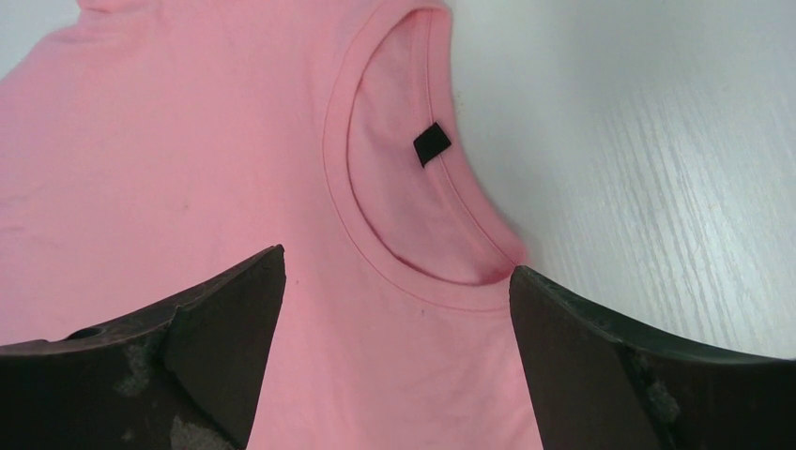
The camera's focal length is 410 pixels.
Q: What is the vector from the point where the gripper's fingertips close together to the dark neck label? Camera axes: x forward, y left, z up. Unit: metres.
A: [0.082, -0.021, 0.065]
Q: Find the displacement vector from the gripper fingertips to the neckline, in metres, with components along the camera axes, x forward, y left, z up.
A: [0.102, 0.000, -0.009]
